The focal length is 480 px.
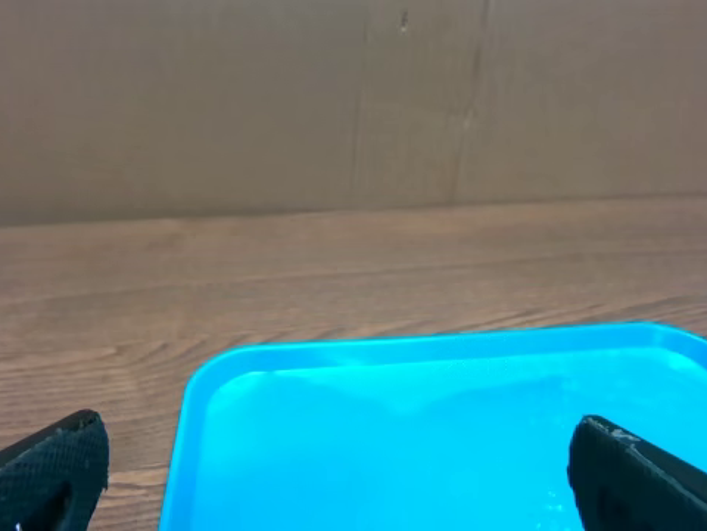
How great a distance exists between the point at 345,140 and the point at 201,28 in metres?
0.201

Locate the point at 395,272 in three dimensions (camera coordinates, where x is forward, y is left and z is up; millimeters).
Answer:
(499, -43, -7)

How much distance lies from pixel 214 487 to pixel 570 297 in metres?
0.371

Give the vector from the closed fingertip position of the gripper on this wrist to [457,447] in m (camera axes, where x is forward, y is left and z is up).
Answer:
(0.207, -0.069, -0.081)

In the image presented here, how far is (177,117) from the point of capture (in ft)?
1.748

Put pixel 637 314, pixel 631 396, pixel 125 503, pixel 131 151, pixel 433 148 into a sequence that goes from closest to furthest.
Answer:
pixel 125 503 → pixel 631 396 → pixel 637 314 → pixel 131 151 → pixel 433 148

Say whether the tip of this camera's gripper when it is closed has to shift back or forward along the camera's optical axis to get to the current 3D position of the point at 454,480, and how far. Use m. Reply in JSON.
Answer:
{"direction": "forward", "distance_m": 0.187}

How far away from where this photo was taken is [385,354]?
1.209ft

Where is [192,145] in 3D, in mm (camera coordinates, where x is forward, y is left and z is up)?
(551, 188, 140)

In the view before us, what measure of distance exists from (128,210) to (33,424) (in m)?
0.329

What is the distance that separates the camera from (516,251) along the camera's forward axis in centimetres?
55.4

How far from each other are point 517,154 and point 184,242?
44.8cm

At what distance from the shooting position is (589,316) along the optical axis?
1.460 ft

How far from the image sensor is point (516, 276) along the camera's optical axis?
0.505m

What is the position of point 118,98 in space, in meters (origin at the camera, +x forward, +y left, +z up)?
(0.509, 0.255, 0.181)

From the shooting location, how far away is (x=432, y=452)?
11.77 inches

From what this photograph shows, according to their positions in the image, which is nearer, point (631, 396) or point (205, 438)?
point (205, 438)

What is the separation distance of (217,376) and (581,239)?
0.467 m

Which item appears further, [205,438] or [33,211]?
[33,211]

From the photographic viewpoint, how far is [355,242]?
21.94 inches

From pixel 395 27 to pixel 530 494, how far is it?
47.7 centimetres

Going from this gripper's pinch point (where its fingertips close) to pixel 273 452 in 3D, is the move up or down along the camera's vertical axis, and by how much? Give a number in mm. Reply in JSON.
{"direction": "down", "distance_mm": 81}

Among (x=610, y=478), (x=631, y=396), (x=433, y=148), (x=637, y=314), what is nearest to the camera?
(x=610, y=478)

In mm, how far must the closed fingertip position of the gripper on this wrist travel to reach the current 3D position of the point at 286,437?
224

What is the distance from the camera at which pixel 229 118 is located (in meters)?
0.546

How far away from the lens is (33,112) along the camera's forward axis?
499mm

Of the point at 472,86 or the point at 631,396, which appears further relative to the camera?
the point at 472,86
